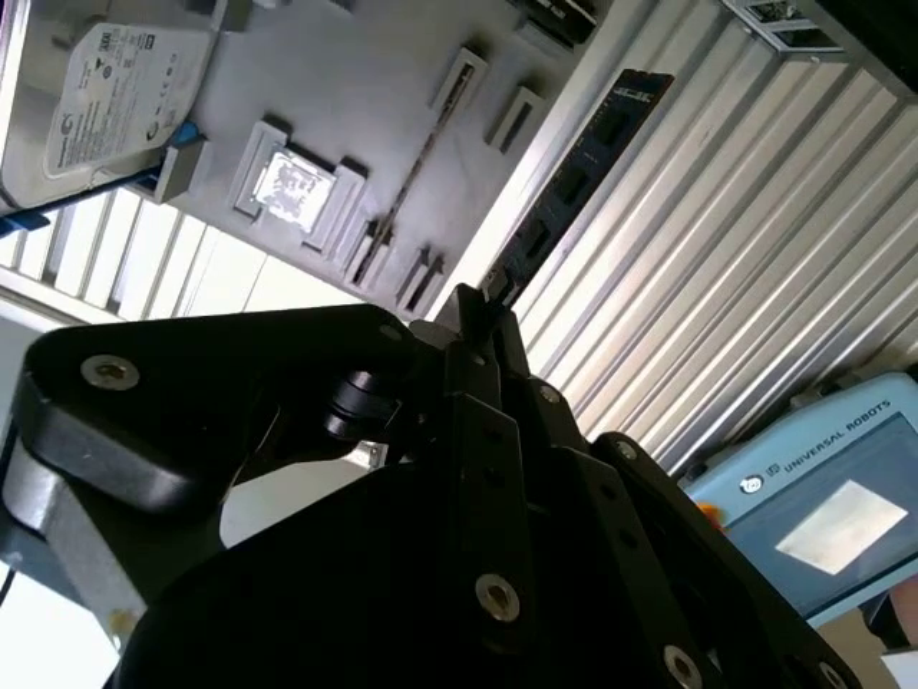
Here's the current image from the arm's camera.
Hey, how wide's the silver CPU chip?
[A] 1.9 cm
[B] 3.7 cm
[B] 3.7 cm
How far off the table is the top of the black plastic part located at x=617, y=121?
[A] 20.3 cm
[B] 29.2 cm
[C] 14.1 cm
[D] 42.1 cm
[A] 20.3 cm
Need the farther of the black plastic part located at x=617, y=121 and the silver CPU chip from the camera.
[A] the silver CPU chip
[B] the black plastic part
[A] the silver CPU chip
